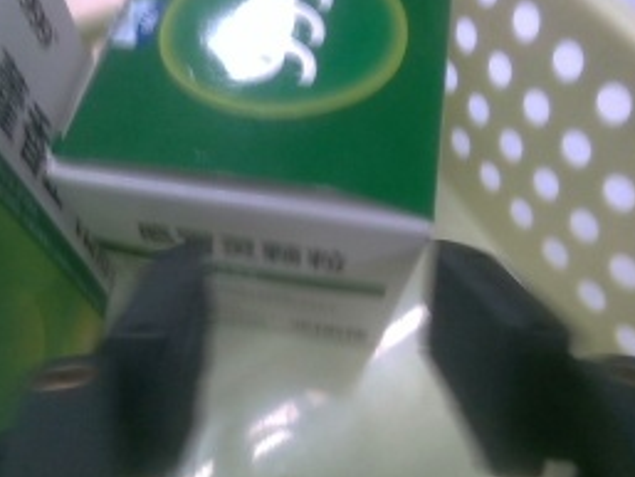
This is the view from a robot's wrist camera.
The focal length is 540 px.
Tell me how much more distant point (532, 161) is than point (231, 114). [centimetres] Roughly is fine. 5 cm.
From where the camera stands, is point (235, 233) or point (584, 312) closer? Point (235, 233).
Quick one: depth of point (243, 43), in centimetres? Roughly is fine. 11 cm.
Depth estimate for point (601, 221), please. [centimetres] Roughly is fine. 14 cm.
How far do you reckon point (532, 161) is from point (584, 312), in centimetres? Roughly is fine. 5 cm.
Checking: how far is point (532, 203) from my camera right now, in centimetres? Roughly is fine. 16 cm.
